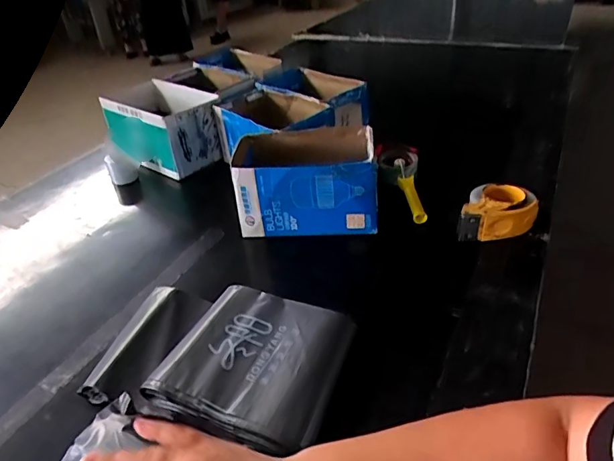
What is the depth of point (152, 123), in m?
1.169
